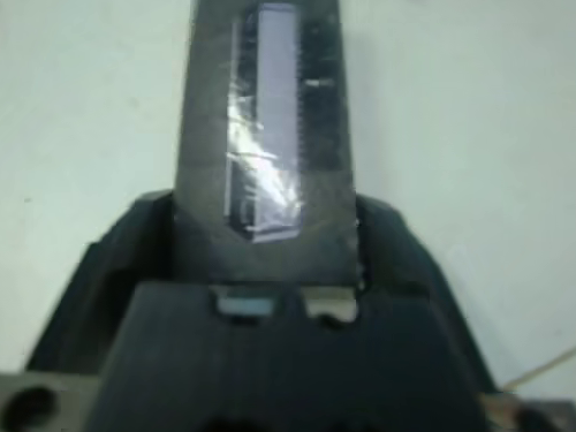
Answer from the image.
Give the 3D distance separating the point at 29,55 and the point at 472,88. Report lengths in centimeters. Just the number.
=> 18.9
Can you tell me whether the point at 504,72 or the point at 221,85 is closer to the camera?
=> point at 221,85
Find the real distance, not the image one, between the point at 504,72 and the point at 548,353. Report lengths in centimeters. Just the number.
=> 10.1
